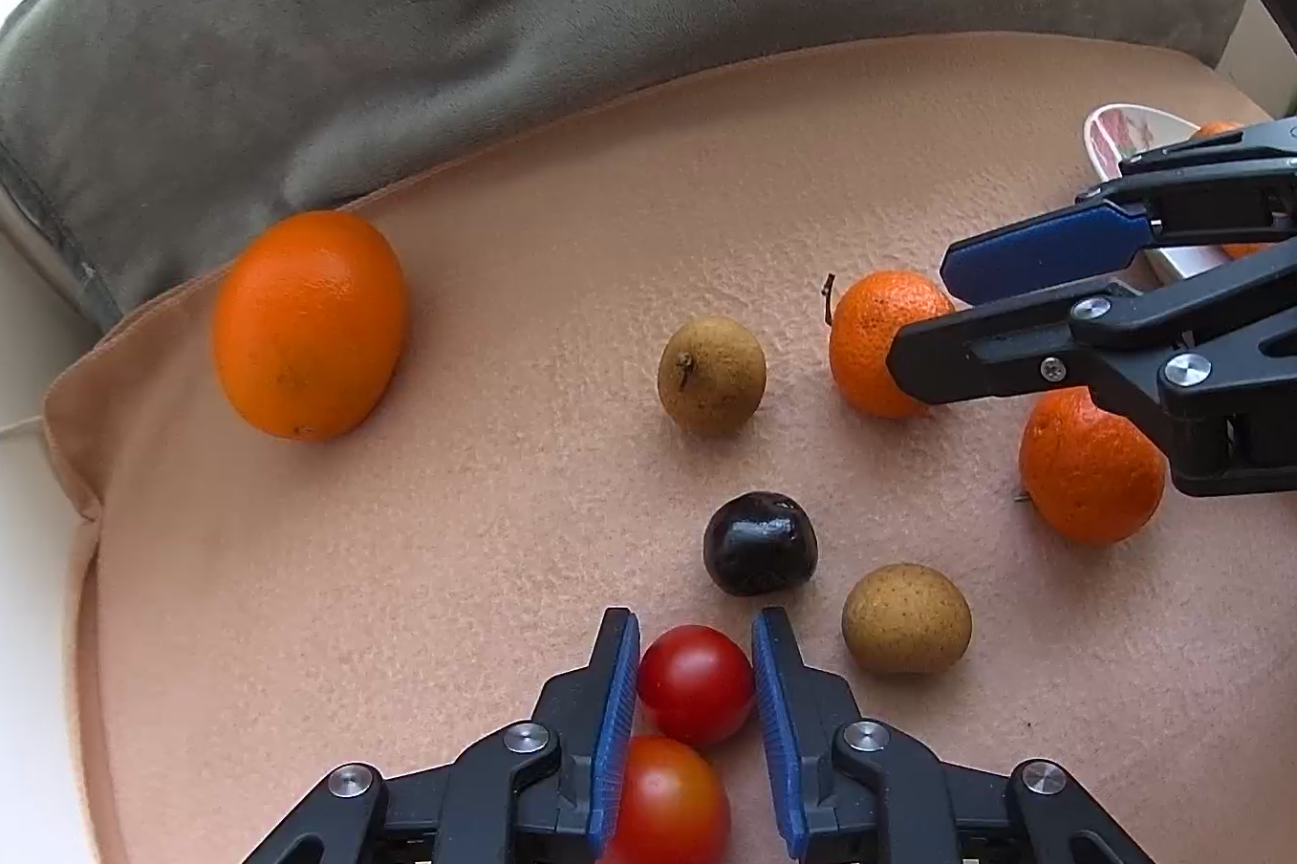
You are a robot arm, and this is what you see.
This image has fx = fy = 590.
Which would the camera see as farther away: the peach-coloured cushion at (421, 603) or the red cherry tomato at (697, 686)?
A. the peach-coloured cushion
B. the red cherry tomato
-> A.
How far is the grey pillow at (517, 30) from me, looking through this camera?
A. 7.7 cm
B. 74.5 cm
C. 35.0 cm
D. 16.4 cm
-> D.
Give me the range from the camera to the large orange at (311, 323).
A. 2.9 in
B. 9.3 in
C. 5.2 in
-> C.
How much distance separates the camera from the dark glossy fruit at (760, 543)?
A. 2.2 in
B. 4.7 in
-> B.
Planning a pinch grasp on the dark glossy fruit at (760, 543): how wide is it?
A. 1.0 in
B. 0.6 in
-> A.
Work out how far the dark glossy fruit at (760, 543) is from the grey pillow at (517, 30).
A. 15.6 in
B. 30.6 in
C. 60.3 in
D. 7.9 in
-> D.
